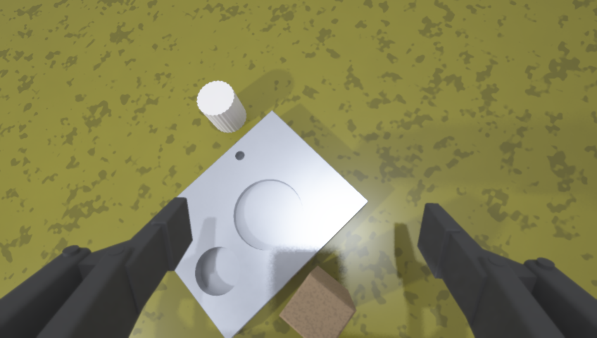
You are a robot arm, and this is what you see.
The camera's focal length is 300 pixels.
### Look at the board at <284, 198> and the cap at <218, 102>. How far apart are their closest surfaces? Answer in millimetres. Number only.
14

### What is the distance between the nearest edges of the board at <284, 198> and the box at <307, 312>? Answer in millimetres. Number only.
5

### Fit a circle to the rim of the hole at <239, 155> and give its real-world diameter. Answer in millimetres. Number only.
7

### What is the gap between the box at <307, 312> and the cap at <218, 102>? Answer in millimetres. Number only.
113

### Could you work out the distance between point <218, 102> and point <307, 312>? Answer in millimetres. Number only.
140

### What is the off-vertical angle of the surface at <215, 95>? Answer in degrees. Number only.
90

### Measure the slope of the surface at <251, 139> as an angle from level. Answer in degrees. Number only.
0

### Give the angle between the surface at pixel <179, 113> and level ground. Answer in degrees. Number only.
0

